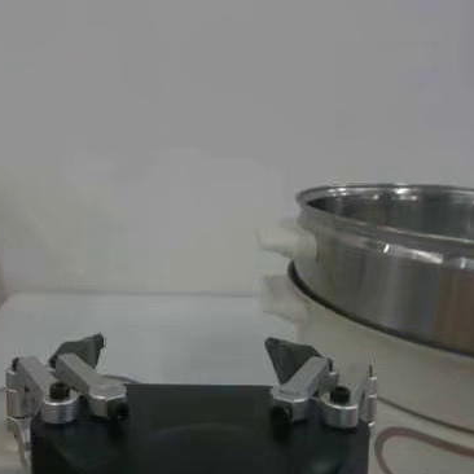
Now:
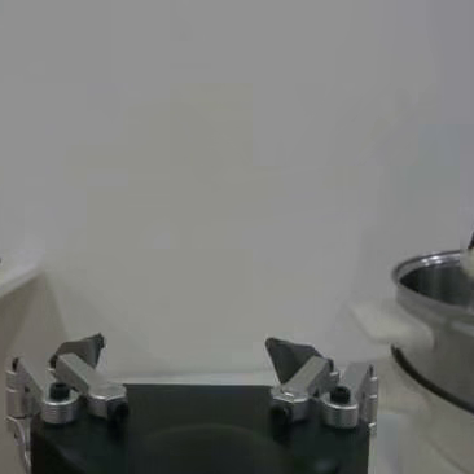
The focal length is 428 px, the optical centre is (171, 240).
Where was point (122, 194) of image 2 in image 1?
[58, 105]
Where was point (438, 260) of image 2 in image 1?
[344, 192]
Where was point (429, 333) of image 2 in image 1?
[313, 242]
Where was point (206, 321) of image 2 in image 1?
[134, 242]
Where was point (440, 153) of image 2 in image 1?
[374, 97]
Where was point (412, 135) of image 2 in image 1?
[350, 76]
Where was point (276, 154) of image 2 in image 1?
[217, 80]
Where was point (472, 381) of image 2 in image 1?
[342, 286]
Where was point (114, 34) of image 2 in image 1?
out of view
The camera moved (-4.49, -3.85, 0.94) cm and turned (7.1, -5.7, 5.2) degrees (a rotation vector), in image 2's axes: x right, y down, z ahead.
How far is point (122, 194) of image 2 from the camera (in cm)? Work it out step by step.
Same point in image 1: (58, 105)
Lens distortion: small
Without the rotation = (58, 105) rotated by (-7.1, 5.7, -5.2) degrees = (96, 172)
Parallax in x = 96 - 122 = -26 px
Pixels from centre = 96 - 171 = -75 px
Depth = (focal length * move right - pixels from centre * move ahead) / parallax = (428 * (-4.49) - (-75) * 0.94) / (-26) = (-1921.72 - (-70.5)) / (-26) = -1851.22 / (-26) = 71.2 cm
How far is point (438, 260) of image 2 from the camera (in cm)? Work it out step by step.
Same point in image 1: (344, 192)
Lens distortion: small
Without the rotation = (344, 192) rotated by (-7.1, 5.7, -5.2) degrees = (391, 226)
Parallax in x = 391 - 438 = -47 px
Pixels from centre = 391 - 171 = 220 px
Depth = (focal length * move right - pixels from centre * move ahead) / parallax = (428 * (-4.49) - 220 * 0.94) / (-47) = (-1921.72 - 206.8) / (-47) = -2128.52 / (-47) = 45.3 cm
